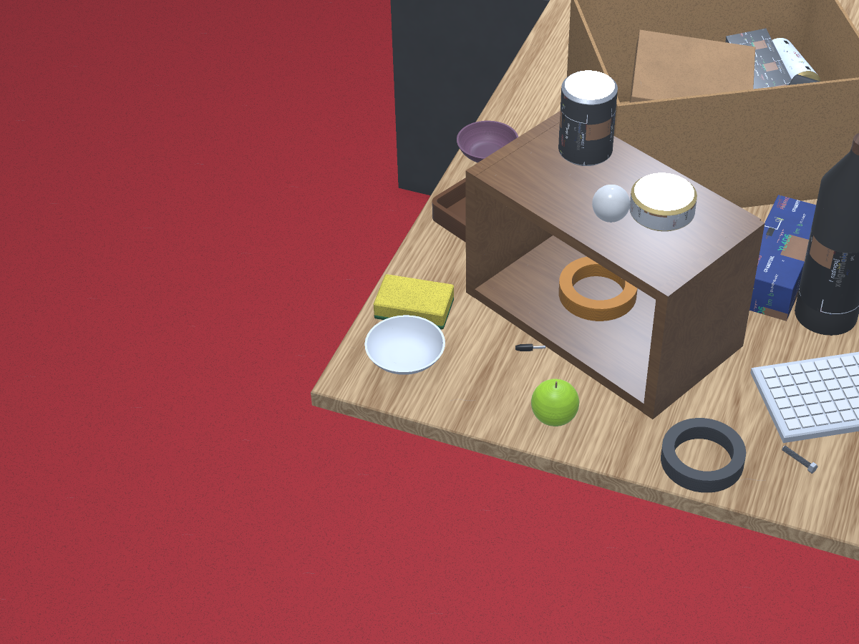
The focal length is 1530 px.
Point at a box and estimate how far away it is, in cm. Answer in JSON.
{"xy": [688, 66], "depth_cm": 231.3}
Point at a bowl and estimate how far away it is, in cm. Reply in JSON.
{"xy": [404, 344], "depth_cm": 214.4}
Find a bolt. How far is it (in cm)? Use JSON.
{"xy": [800, 459], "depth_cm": 197.3}
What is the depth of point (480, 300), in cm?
220.7
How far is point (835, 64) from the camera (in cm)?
239.0
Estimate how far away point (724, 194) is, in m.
2.323
